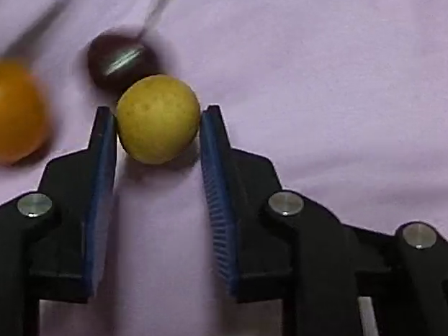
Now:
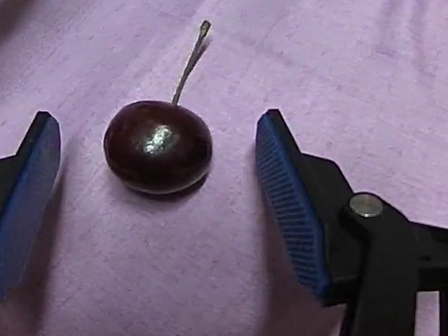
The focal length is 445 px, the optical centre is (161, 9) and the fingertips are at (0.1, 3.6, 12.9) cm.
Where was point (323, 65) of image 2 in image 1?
[276, 0]
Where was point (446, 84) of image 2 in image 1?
[393, 9]
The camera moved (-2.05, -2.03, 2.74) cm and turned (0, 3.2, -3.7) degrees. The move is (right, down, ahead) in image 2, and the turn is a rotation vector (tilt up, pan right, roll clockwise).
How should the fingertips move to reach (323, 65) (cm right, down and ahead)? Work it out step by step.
Match in image 1: (276, 0)
Lens distortion: too large to triangulate
Estimated depth ~ 14.6 cm
Right of the camera ~ 5.6 cm
Down from the camera ~ 2.0 cm
From the fingertips = (right, down, depth) - fingertips = (5.6, 2.0, 14.6) - (0.1, 3.6, 12.9) = (5.5, -1.6, 1.7) cm
If I closed now, would that point be between the fingertips? no
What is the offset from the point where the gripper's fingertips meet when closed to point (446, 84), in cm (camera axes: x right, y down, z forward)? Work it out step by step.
Match in image 1: (393, 9)
Lens distortion: too large to triangulate
Estimated depth ~ 13.1 cm
Right of the camera ~ 10.0 cm
Down from the camera ~ 2.6 cm
From the fingertips = (right, down, depth) - fingertips = (10.0, 2.6, 13.1) - (0.1, 3.6, 12.9) = (9.9, -1.0, 0.2) cm
If I closed now, would that point be between the fingertips? no
